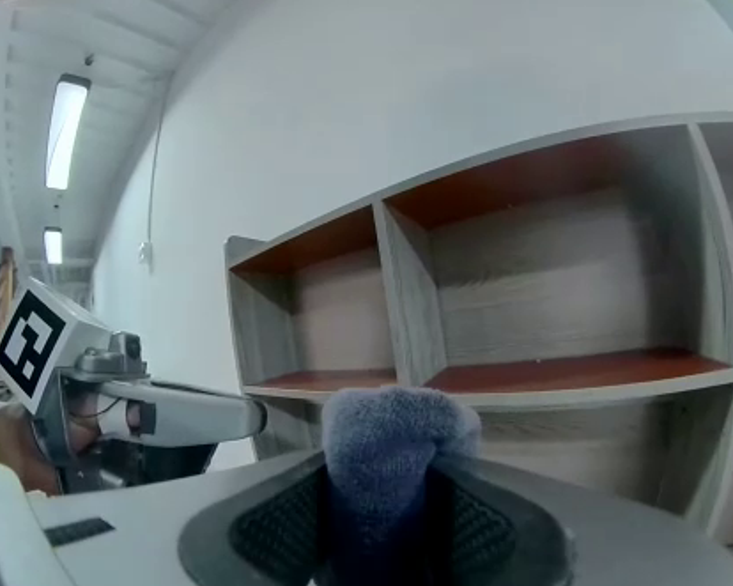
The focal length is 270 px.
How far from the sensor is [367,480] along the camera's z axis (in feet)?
0.249

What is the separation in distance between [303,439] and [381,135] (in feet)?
1.980

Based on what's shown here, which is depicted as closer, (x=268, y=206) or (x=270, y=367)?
(x=270, y=367)

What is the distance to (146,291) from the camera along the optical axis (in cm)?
119.4

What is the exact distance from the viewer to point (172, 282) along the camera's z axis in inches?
37.73

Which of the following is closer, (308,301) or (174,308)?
(308,301)

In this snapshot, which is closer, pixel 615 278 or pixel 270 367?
pixel 615 278

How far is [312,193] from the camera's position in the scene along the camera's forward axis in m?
0.530

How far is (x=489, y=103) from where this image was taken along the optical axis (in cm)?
34.2

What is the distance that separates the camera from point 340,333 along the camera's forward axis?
0.473 meters

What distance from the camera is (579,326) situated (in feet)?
0.897

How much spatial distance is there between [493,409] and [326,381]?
0.240 m

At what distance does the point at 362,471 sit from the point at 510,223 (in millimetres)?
354

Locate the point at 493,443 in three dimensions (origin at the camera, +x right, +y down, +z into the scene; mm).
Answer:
(180, 213, 320)

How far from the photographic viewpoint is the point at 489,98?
1.123 feet

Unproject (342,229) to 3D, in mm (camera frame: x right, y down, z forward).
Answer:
(-32, -84, 351)

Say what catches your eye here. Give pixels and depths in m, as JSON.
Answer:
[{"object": "cloth", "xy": [392, 470], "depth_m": 0.076}]

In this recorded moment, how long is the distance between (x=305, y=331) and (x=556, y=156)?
48.0 cm
